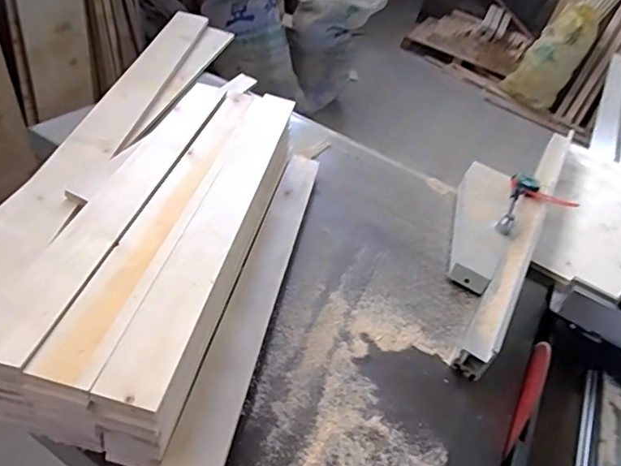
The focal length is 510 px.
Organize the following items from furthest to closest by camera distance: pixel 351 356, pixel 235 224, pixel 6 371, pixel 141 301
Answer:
pixel 351 356 > pixel 235 224 > pixel 141 301 > pixel 6 371

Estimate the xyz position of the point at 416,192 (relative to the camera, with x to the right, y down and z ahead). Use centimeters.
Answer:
(23.9, -9.1, 116.3)

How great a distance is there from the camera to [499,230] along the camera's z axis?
1060mm

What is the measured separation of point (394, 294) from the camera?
92.0cm

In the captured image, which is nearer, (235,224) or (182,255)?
(182,255)

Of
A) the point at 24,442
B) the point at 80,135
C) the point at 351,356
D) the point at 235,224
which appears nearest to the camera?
the point at 235,224

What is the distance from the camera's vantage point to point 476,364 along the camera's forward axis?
805 mm

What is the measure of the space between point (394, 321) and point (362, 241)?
7.72 inches

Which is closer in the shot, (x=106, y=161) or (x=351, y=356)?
(x=351, y=356)

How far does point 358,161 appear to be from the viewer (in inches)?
46.61

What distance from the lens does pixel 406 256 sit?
100.8 centimetres

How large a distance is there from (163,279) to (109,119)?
1.522ft

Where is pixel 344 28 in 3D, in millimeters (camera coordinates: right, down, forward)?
(137, -826, 2079)

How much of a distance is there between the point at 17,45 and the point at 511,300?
117.4 cm

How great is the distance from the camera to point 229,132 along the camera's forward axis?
0.898 meters

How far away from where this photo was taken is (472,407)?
785mm

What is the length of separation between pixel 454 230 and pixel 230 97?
0.524 metres

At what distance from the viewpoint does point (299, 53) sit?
2.070m

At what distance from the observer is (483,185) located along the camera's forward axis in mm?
1161

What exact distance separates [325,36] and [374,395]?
5.440 feet

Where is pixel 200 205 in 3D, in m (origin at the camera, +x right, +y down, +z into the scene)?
(-0.160, -0.039, 0.735)

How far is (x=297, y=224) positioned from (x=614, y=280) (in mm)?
663

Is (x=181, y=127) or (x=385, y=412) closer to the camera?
(x=385, y=412)
